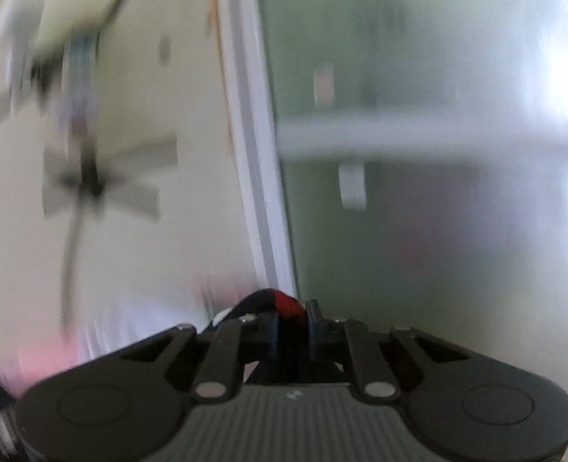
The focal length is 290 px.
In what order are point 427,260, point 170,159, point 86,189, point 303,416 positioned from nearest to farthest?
point 303,416 < point 427,260 < point 86,189 < point 170,159

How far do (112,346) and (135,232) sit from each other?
192mm

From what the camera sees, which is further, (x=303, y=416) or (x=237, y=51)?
(x=237, y=51)

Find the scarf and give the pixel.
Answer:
(284, 306)

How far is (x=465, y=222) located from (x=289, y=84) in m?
0.259

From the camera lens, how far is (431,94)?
0.212 metres

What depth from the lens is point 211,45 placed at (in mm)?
421

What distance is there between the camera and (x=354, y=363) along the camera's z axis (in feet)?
0.209

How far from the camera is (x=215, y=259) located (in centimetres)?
52.3

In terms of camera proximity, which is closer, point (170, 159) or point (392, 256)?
point (392, 256)

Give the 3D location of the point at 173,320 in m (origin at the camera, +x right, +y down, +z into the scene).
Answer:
(-0.162, 0.129, 0.380)

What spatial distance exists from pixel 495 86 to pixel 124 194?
50.4cm

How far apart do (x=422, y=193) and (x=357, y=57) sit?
156 millimetres

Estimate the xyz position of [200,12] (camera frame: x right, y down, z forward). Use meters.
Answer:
(-0.154, -0.395, 0.389)

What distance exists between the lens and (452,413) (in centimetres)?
4.1

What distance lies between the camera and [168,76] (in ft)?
1.322

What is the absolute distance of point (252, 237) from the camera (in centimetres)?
49.7

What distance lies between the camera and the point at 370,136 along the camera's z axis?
0.867ft
